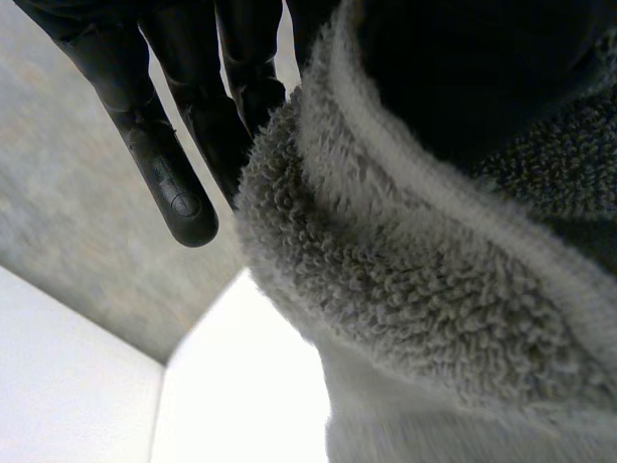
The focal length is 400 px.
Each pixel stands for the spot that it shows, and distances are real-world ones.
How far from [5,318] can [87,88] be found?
35.3 centimetres

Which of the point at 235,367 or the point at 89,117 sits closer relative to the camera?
the point at 235,367

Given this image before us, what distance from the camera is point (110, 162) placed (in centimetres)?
62.8

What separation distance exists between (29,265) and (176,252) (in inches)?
9.00

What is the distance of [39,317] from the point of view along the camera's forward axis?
1.888 feet

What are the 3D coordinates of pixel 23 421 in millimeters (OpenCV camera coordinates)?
(-313, 209, 428)

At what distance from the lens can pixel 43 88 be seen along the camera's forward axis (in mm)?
584

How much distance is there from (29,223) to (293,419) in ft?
1.793

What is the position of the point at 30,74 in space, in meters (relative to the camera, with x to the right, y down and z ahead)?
(-0.410, -0.231, 0.576)

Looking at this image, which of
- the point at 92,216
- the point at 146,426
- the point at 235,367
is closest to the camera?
the point at 235,367

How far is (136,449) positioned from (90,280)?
293 mm

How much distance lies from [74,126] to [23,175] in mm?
109

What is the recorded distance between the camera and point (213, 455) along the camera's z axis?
37.8 centimetres

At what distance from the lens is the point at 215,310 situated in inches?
26.67

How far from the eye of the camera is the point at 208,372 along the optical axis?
517 mm

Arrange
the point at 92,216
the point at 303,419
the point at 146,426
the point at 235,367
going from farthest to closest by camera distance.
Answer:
the point at 92,216 → the point at 146,426 → the point at 235,367 → the point at 303,419

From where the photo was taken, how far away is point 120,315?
682 mm

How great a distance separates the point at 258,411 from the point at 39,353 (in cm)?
34.5

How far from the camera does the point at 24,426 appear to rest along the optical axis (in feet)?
1.385

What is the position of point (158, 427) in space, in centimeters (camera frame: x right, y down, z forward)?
(-20.8, 27.2, 54.1)

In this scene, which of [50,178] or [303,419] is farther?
[50,178]

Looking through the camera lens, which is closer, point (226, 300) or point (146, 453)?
point (146, 453)

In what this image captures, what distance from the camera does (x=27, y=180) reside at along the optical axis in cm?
60.4
